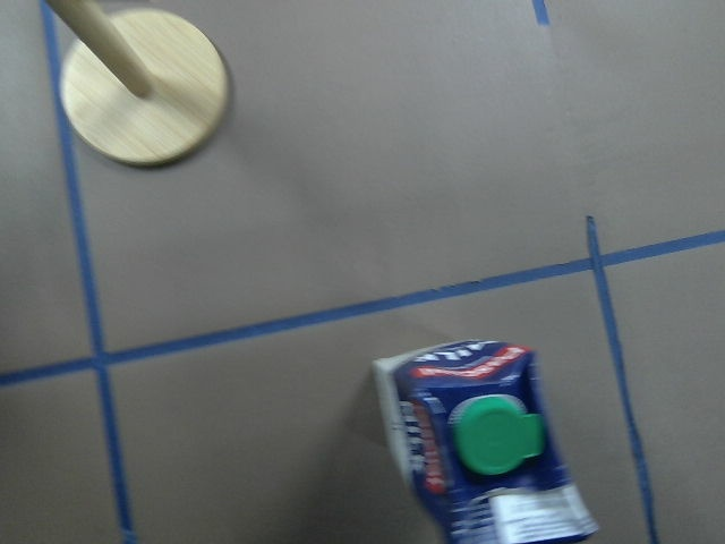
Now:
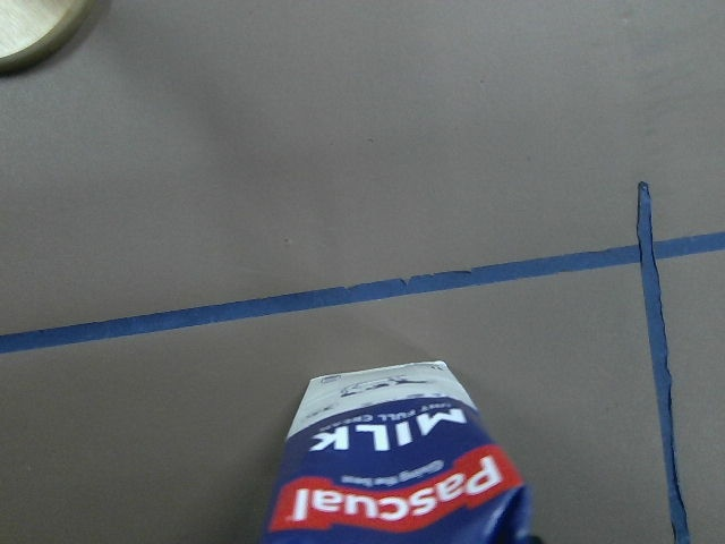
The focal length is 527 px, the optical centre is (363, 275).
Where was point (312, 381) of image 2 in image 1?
[375, 361]
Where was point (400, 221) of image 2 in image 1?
[430, 250]
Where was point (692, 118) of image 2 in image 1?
[617, 173]
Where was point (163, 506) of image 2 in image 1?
[276, 458]
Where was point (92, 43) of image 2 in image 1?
[219, 143]
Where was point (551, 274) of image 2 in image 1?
[533, 281]
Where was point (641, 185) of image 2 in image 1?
[588, 218]
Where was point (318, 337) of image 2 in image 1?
[379, 332]
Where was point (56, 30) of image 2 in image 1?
[198, 137]
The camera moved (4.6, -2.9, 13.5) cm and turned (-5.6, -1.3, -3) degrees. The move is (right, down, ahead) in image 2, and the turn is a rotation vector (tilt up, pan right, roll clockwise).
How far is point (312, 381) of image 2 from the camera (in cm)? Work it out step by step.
In image 1: (375, 361)
Lens distortion: small
Corrected for the turn = (375, 361) rotated by (5.6, 1.3, 3) degrees = (384, 310)
Disparity in x = 384 - 312 = 72 px
Pixels from centre = 384 - 363 = 21 px
Depth = (focal length · move right - pixels from centre · move ahead) / disparity = (527 · 4.6 - 21 · 13.5) / 72 = (2424.2 - 283.5) / 72 = 2140.7 / 72 = 29.7 cm
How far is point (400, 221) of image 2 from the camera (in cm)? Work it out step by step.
In image 1: (430, 250)
Lens distortion: small
Corrected for the turn = (430, 250) rotated by (5.6, 1.3, 3) degrees = (445, 202)
Disparity in x = 445 - 400 = 45 px
Pixels from centre = 445 - 363 = 82 px
Depth = (focal length · move right - pixels from centre · move ahead) / disparity = (527 · 4.6 - 82 · 13.5) / 45 = (2424.2 - 1107) / 45 = 1317.2 / 45 = 29.3 cm
